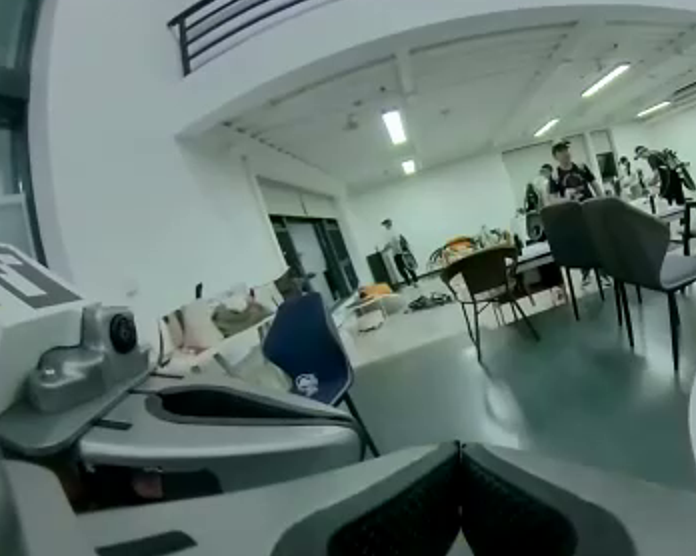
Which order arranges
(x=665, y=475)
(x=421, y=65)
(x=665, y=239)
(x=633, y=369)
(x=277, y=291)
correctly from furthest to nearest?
1. (x=421, y=65)
2. (x=277, y=291)
3. (x=633, y=369)
4. (x=665, y=239)
5. (x=665, y=475)

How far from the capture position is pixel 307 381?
1383mm

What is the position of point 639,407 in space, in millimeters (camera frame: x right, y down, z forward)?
(1095, 527, 742)

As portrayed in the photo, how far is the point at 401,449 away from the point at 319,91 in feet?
10.694

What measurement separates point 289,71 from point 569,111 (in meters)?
4.467

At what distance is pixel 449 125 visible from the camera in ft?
14.514

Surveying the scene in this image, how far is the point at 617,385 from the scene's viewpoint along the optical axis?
92.2 cm

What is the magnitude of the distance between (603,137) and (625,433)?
5.452 metres

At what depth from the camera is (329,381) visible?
53.84 inches

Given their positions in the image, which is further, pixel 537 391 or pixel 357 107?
pixel 357 107

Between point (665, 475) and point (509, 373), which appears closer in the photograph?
point (665, 475)

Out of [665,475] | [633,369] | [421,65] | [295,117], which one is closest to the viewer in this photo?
[665,475]

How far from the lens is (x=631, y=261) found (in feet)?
2.820

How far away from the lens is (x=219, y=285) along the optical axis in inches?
106.23

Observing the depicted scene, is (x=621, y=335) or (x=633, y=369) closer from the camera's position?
(x=633, y=369)

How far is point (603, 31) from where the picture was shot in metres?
2.025

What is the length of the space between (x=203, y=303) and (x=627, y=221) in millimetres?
2078

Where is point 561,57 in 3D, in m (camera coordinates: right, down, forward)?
(2.274, -2.762, 2.513)

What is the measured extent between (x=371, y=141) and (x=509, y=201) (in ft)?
8.569

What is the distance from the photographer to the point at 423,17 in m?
1.873

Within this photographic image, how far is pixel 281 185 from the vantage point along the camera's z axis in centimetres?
477.0

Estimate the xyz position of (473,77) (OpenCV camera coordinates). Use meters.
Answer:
(1.362, -2.554, 3.138)

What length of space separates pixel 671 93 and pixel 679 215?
13.167 ft
